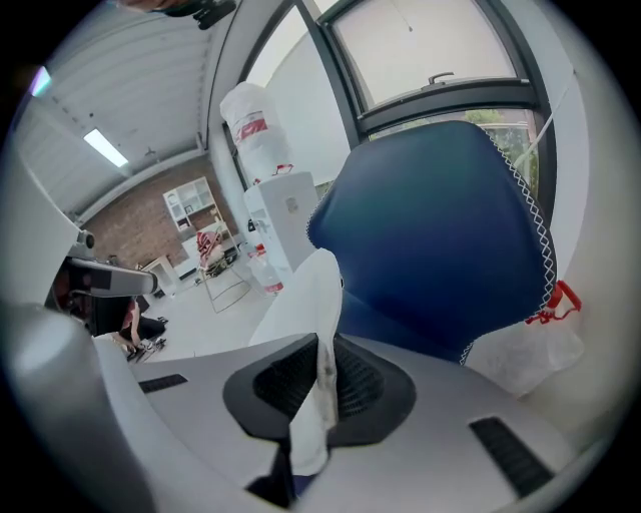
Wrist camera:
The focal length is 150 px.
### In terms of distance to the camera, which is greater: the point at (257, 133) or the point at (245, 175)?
point at (245, 175)

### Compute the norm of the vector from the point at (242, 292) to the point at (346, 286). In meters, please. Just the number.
1.59

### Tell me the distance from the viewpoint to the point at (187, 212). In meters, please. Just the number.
2.74

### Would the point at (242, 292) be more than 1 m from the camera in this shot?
yes

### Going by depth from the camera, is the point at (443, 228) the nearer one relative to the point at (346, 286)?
yes

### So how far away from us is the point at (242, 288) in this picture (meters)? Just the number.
1.74

